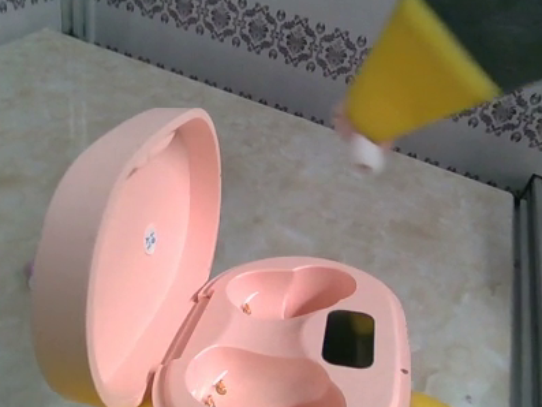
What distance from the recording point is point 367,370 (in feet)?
0.27

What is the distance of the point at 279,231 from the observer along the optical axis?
524 mm

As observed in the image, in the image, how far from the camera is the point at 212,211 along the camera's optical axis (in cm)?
11.5

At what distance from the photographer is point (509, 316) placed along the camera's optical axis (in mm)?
486

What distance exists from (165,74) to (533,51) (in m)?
0.69

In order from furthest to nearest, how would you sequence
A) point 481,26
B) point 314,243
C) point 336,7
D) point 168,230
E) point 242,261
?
point 336,7 > point 314,243 > point 242,261 > point 481,26 > point 168,230

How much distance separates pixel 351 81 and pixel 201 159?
0.69 meters

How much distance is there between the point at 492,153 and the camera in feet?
2.42

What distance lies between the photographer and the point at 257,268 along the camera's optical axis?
0.11 meters

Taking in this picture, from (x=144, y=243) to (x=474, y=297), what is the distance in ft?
1.52

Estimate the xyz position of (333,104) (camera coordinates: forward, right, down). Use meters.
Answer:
(0.791, 0.092, -0.143)

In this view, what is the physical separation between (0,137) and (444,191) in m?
0.50

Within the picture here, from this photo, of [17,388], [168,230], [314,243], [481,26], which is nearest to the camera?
[168,230]

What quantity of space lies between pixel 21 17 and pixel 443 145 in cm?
62.7

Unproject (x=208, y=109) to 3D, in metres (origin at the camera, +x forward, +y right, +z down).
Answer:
(0.705, -0.081, -0.121)

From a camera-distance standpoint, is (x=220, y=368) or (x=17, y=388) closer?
(x=220, y=368)

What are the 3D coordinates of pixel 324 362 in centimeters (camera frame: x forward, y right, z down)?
(8.3, 0.8, 2.5)

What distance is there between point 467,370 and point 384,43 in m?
0.36

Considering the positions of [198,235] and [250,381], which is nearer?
[250,381]

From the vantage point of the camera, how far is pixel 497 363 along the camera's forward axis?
0.43 metres

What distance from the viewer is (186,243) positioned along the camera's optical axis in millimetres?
113

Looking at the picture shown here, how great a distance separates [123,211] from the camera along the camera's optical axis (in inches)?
3.45

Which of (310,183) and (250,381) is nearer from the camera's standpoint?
(250,381)
